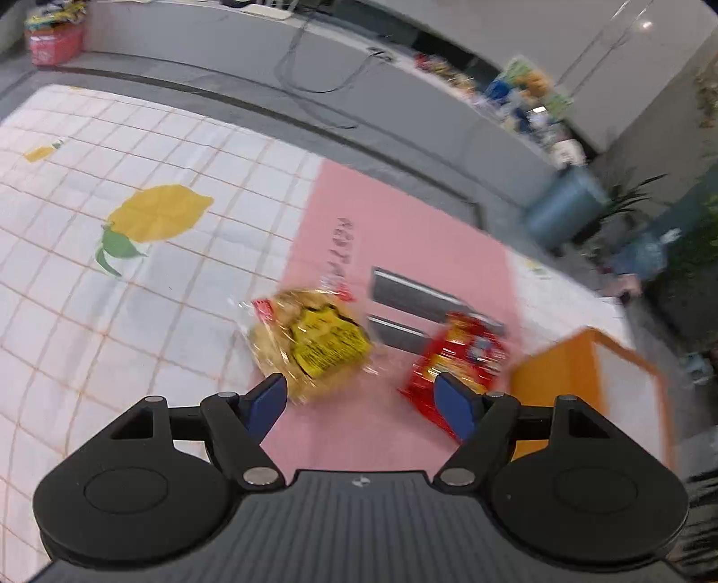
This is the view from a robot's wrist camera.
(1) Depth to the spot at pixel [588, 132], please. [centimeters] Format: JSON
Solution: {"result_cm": 128.0}
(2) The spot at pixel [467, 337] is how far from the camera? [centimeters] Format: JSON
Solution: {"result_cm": 30.7}
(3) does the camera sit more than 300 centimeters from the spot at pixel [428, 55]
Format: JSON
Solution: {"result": false}
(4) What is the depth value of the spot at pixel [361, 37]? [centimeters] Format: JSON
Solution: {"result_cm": 110.4}
